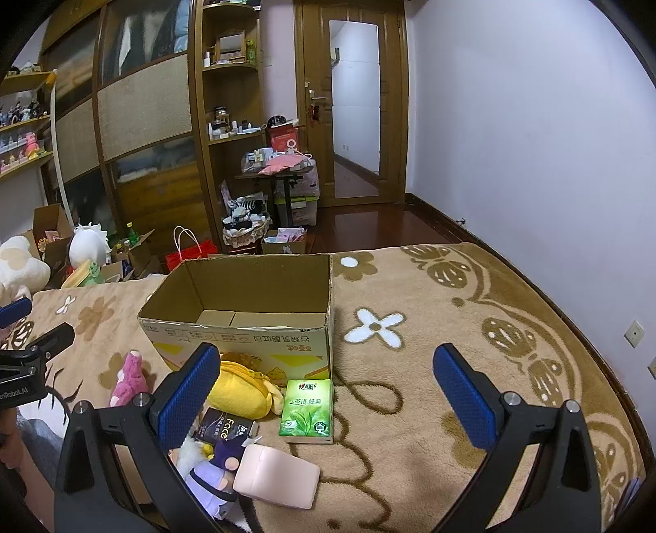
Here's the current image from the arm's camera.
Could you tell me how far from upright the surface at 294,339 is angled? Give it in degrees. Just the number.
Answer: 1
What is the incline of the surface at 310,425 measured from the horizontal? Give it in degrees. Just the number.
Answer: 4
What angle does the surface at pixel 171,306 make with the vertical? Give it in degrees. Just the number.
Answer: 1
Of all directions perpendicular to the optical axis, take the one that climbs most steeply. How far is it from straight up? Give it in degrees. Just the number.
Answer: 33
